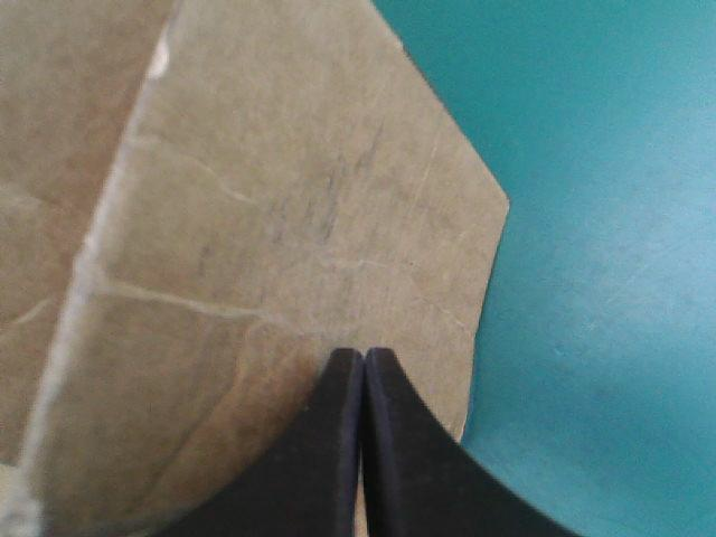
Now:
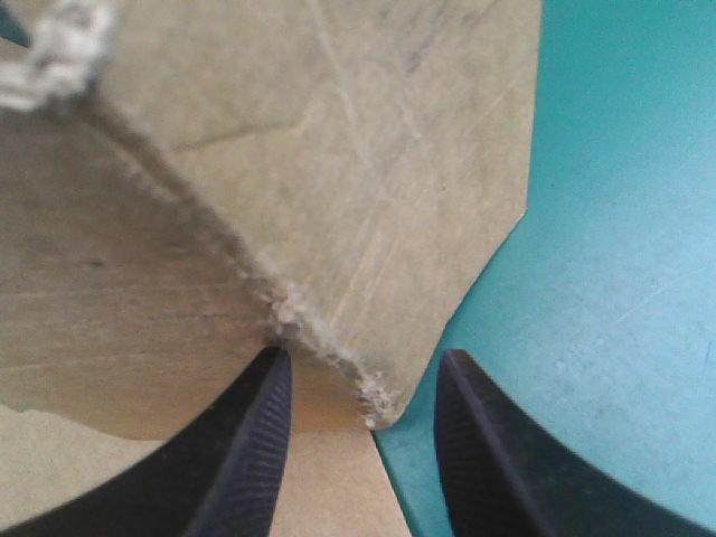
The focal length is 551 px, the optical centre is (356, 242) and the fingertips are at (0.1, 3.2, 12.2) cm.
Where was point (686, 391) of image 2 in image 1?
[679, 364]
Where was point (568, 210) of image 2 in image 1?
[548, 196]
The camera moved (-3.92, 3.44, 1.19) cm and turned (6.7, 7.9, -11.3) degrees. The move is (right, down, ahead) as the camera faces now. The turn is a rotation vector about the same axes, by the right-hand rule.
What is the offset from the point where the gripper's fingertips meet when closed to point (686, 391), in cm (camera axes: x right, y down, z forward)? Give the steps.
In image 1: (679, 364)
Lens distortion: small
With the camera's turn undone = (679, 364) rotated by (-6.7, -7.9, 11.3) degrees = (560, 476)
Disparity in x = 560 − 686 = -126 px
Pixels from centre = 560 − 356 = 204 px
Depth = (focal length × move right − pixels from centre × move ahead) / disparity = (551 × (-3.92) − 204 × 1.19) / (-126) = (-2159.92 − 242.76) / (-126) = -2402.68 / (-126) = 19.1 cm
Right of the camera ≈ 11.3 cm
Down from the camera ≈ 5.1 cm
From the fingertips = (right, down, depth) − fingertips = (11.3, 5.1, 19.1) − (0.1, 3.2, 12.2) = (11.2, 1.9, 6.9) cm
Between the fingers? no
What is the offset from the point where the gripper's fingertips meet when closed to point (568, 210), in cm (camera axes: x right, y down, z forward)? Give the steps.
In image 1: (548, 196)
Lens distortion: small
With the camera's turn undone = (548, 196) rotated by (-6.7, -7.9, 11.3) degrees = (466, 291)
Disparity in x = 466 − 568 = -102 px
Pixels from centre = 466 − 356 = 110 px
Depth = (focal length × move right − pixels from centre × move ahead) / disparity = (551 × (-3.92) − 110 × 1.19) / (-102) = (-2159.92 − 130.9) / (-102) = -2290.82 / (-102) = 22.5 cm
Right of the camera = (x − centre x) × depth / focal length = (568 − 356) × 22.5 / 551 = 8.7 cm
Down from the camera = (y − centre y) × depth / focal length = (210 − 242) × 22.5 / 551 = -1.3 cm
From the fingertips = (right, down, depth) − fingertips = (8.7, -1.3, 22.5) − (0.1, 3.2, 12.2) = (8.6, -4.5, 10.3) cm
Between the fingers? no
